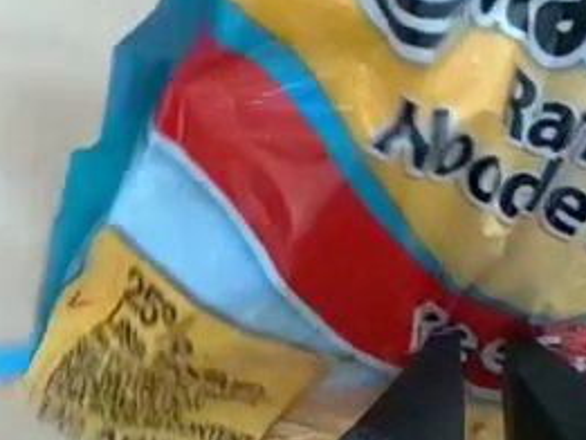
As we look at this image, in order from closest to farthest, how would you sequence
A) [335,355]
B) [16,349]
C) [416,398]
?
[416,398]
[335,355]
[16,349]

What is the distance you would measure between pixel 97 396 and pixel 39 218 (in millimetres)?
40

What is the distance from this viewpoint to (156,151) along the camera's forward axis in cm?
10.1

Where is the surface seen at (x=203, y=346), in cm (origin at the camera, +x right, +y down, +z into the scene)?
(-1.2, 1.8, 10.6)

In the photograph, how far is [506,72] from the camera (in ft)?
0.295

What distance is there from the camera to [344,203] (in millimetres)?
98

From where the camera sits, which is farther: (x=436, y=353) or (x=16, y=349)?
(x=16, y=349)

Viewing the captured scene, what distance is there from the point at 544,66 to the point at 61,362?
3.13 inches

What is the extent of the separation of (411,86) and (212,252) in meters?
0.035

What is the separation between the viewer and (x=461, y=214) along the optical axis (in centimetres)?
9.5

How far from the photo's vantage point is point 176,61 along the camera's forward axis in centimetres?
9.9

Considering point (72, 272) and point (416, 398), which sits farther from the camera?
point (72, 272)

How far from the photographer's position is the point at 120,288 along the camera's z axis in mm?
106

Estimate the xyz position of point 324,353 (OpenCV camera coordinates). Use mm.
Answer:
(5, 19, 105)

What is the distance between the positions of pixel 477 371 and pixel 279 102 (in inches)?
1.83

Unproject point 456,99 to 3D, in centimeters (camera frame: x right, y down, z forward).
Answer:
(2.1, -1.5, 9.1)

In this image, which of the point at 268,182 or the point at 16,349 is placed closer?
the point at 268,182

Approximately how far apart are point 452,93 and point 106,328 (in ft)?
0.191

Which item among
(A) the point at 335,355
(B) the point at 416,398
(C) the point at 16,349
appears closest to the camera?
(B) the point at 416,398

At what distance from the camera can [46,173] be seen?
0.451ft

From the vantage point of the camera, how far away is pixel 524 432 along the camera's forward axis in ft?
0.291

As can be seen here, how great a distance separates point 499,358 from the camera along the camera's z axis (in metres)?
0.101
